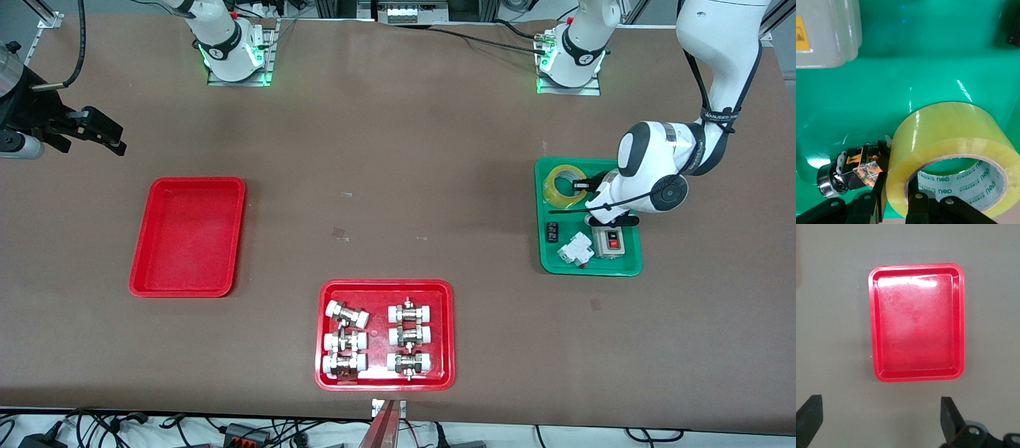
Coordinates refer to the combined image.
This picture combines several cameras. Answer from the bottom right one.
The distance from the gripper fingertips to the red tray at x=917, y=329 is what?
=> 44.6 centimeters
